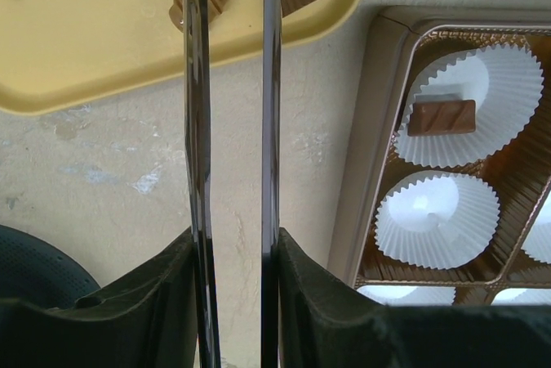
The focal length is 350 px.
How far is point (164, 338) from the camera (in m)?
0.082
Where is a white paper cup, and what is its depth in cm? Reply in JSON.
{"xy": [491, 75], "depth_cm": 19.1}
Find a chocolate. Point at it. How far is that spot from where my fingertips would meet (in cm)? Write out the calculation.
Where the fingertips would meet: at (239, 231), depth: about 14.8 cm
Chocolate: at (441, 118), depth: about 20.2 cm
Forward = object depth - fingertip depth = 20.2 - 14.8 = 5.4 cm
Right of the fingertips: about 11.4 cm
Down from the fingertips: about -5.6 cm
Straight-line distance = sqrt(forward^2 + right^2 + down^2) = sqrt(5.4^2 + 11.4^2 + (-5.6)^2) = 13.8 cm
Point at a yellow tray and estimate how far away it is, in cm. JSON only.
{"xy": [63, 40], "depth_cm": 18.9}
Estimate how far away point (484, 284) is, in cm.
22.9
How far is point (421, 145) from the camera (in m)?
0.211
